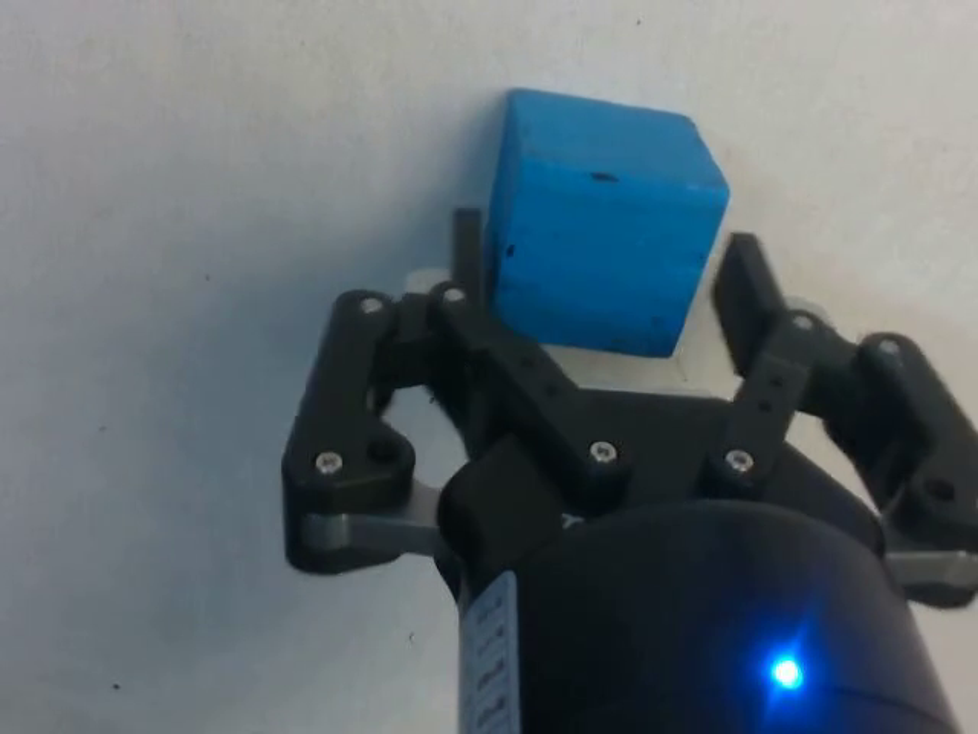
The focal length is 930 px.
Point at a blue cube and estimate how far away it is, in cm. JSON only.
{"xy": [608, 194], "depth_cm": 21.6}
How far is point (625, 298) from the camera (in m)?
0.233
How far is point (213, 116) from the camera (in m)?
0.258
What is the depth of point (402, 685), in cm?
40.8
